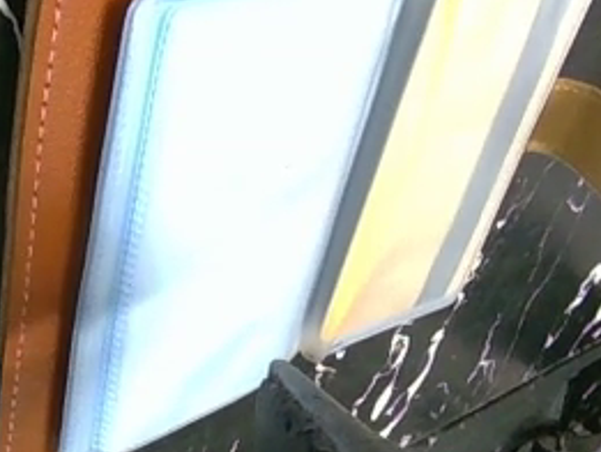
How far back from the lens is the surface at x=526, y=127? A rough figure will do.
around 23 centimeters

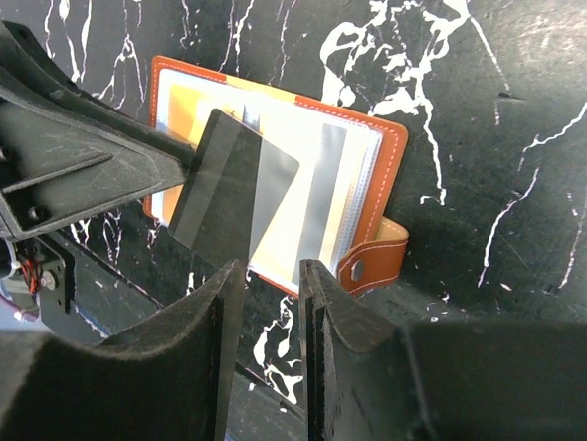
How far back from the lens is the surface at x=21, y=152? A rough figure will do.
around 18 centimeters

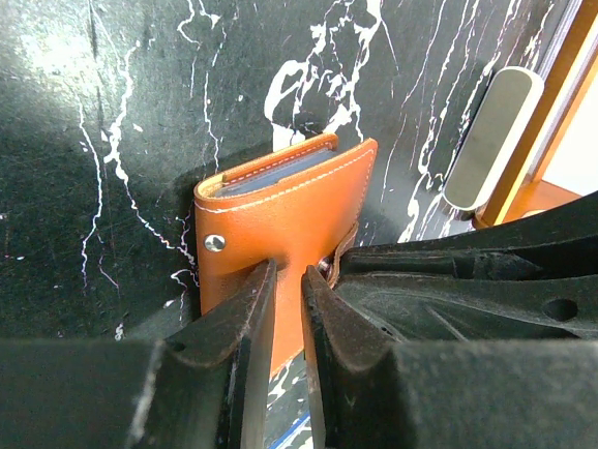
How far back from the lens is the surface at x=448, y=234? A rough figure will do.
around 42 centimeters

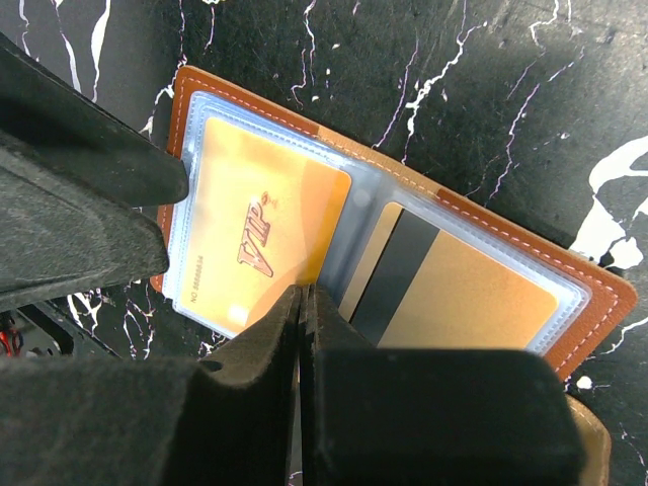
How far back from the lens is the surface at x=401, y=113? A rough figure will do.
around 12 centimeters

